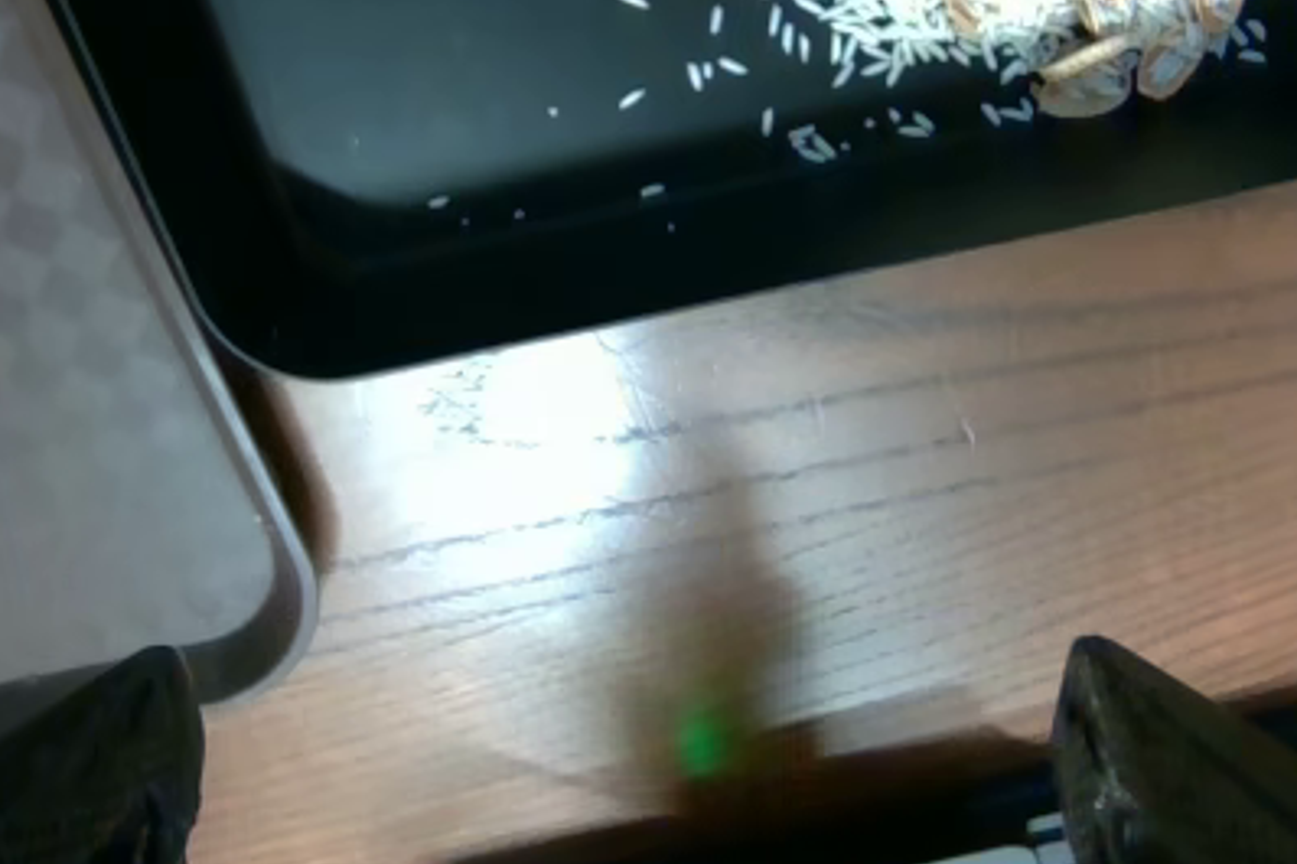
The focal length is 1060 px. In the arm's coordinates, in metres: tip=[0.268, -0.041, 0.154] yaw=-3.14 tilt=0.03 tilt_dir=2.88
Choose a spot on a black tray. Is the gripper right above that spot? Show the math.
Black tray: at (389, 154)
Where the gripper would land: (586, 192)
Gap right in the image ≈ -0.045 m
Gap up in the image ≈ 0.008 m
Image right, in the arm's axes = (cos(yaw), sin(yaw)) = (cos(-3.14), sin(-3.14)) = (-1.000, -0.002)
Image up, in the arm's axes = (-sin(yaw), cos(yaw)) = (0.002, -1.000)
Move = gap right × image right + gap up × image up = -0.045 × (-1.000, -0.002) + 0.008 × (0.002, -1.000) = (0.045, -0.008) m
Target = tip + move = (0.268, -0.041) + (0.045, -0.008) = (0.313, -0.049) m
Length of the move = √(0.045² + (-0.008)²) = 0.046 m
Lined up (within 0.02 m)? 0.046 ≥ 0.02, so no
